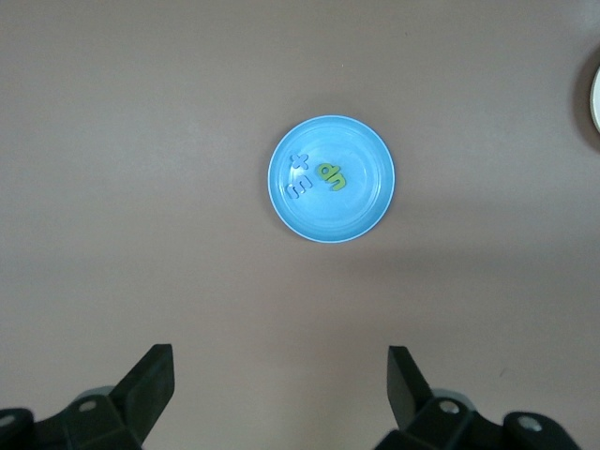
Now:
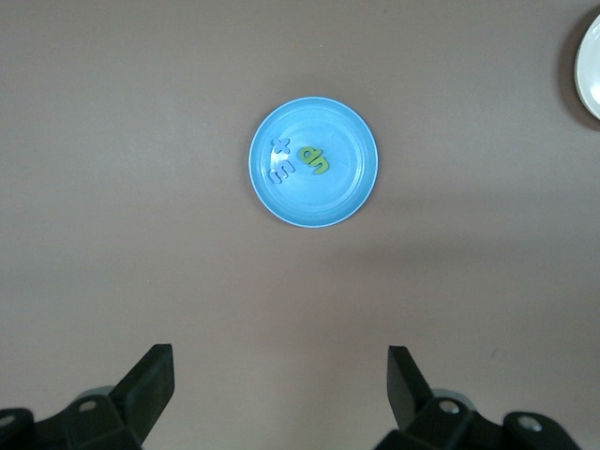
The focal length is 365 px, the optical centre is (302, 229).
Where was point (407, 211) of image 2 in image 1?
[421, 229]
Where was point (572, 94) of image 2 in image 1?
[587, 119]
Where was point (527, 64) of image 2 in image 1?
[544, 89]
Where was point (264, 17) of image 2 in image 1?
[288, 35]
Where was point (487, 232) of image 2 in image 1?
[499, 252]
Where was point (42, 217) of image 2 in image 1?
[62, 223]
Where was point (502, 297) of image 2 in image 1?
[511, 317]
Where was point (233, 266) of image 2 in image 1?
[248, 278]
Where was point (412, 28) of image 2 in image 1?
[433, 51]
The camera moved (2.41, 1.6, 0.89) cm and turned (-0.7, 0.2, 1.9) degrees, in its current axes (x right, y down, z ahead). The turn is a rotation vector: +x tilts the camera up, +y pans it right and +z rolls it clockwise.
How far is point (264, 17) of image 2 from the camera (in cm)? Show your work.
Same point in image 1: (288, 35)
Lens distortion: small
With the camera's turn undone = (288, 35) rotated by (0.7, -0.2, -1.9) degrees = (280, 30)
Shift in x = 280 − 264 = 16 px
Pixels from centre = 280 − 302 = -22 px
Depth = (focal length × move right − pixels from centre × move ahead) / shift = (365 × 2.41 − (-22) × 0.89) / 16 = (879.65 − (-19.58)) / 16 = 899.23 / 16 = 56.2 cm
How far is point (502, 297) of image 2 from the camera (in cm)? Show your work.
Same point in image 1: (511, 317)
Lens distortion: small
With the camera's turn undone = (511, 317) rotated by (0.7, -0.2, -1.9) degrees = (511, 305)
Shift in x = 511 − 502 = 9 px, too small to triangulate
Depth ≈ 63.0 cm
